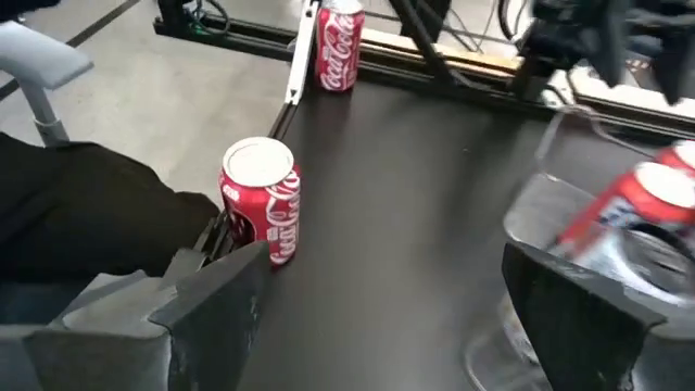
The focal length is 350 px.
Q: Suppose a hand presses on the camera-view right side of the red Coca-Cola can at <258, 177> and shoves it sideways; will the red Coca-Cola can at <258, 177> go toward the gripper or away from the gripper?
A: away from the gripper
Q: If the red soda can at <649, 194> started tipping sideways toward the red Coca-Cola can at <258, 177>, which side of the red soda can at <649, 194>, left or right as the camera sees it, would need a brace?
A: left
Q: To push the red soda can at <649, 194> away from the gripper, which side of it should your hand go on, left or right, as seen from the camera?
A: left
